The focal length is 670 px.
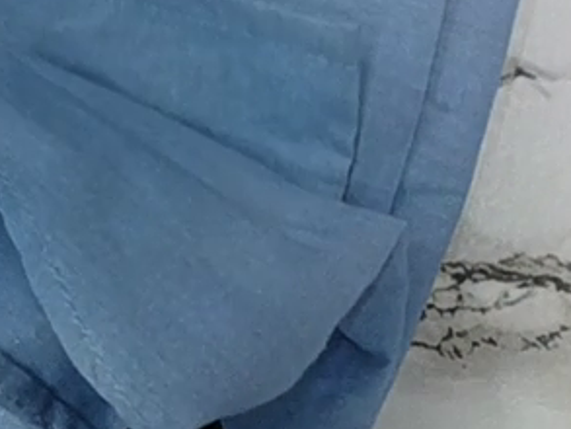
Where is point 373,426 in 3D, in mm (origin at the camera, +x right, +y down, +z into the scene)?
(23, 52, 161)

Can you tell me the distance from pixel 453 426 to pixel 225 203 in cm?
8.0

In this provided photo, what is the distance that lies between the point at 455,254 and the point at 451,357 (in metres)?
0.025

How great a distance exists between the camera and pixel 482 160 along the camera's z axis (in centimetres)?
16.2

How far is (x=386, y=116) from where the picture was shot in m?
0.152

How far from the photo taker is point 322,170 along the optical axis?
0.151 metres

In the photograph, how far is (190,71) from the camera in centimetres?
15.3

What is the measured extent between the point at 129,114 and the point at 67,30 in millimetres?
33

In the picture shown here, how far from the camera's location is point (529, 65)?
16.1 centimetres

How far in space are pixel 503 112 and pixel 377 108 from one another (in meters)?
0.035

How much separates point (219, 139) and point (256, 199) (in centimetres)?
2.0

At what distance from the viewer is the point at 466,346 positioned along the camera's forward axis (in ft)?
0.522

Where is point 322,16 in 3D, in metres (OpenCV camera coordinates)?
(0.010, -0.046, 0.154)

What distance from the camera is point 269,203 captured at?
14.3 cm

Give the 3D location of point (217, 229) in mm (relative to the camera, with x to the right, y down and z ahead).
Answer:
(-13, 3, 130)

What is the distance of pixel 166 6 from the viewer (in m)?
0.153

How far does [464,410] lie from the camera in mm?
158

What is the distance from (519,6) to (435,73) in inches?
1.27
